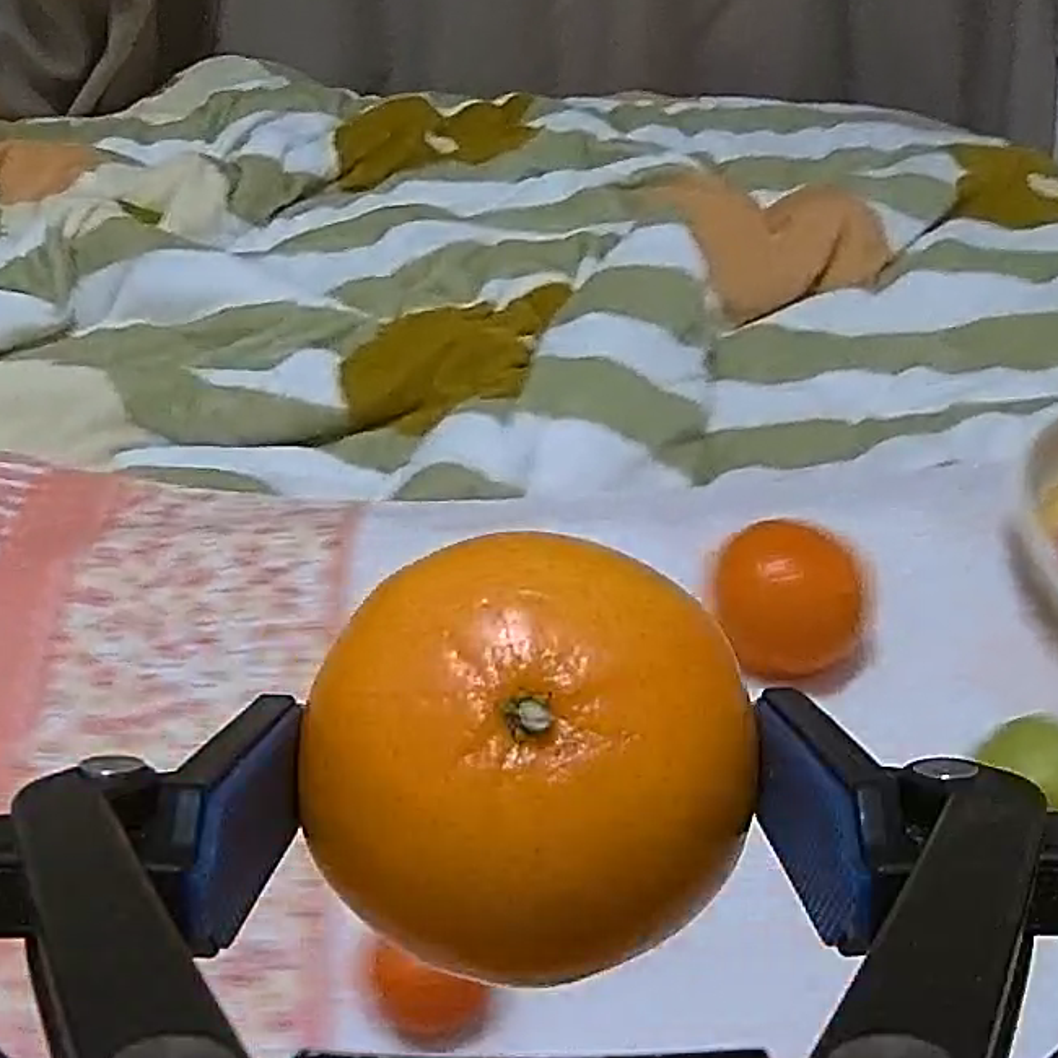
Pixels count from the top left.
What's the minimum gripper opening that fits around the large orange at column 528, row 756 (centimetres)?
5.2 cm.

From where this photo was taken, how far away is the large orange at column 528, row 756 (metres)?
0.125 m.

